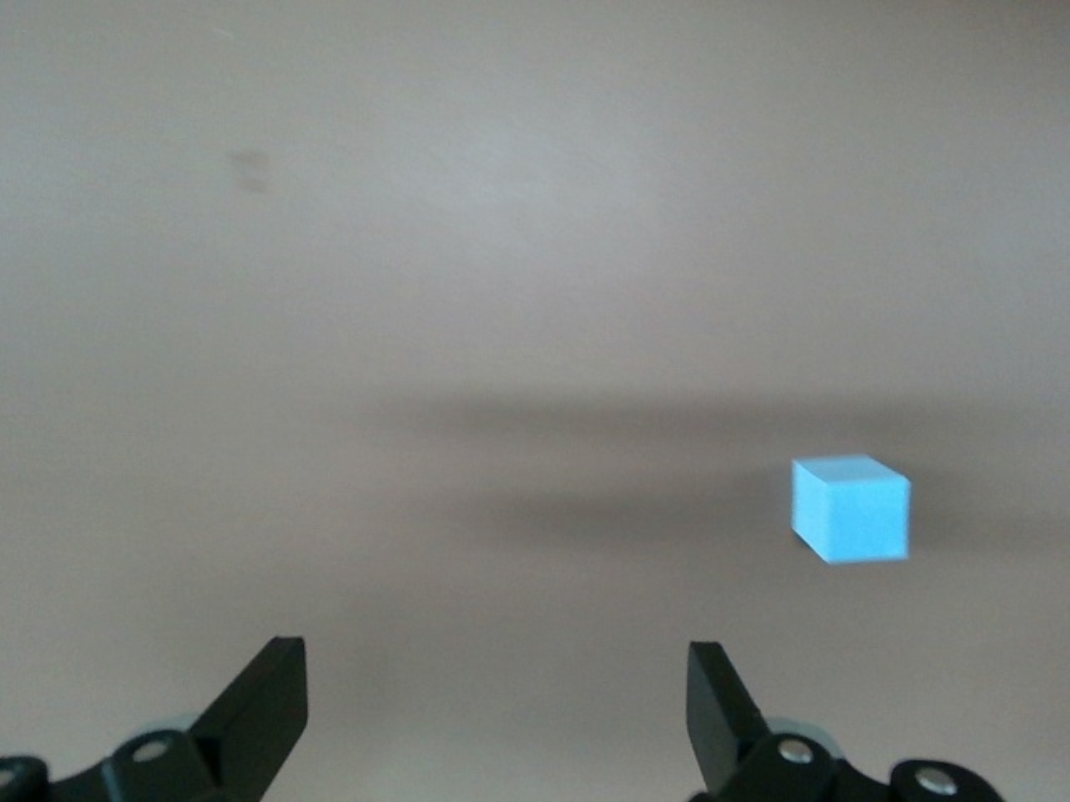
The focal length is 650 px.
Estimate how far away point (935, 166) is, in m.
0.465
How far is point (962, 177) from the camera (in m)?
0.466
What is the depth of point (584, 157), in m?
0.465
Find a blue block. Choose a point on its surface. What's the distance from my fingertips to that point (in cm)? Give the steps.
Where the fingertips would meet: pixel (499, 653), depth ≈ 16.4 cm
Blue block: pixel (850, 510), depth ≈ 45.4 cm
Ahead = object depth - fingertip depth = 45.4 - 16.4 = 29.0 cm
Right of the fingertips ≈ 22.8 cm
Down from the fingertips ≈ 1.0 cm
Straight-line distance = sqrt(ahead^2 + right^2 + down^2) = sqrt(29.0^2 + 22.8^2 + 1.0^2) = 36.9 cm
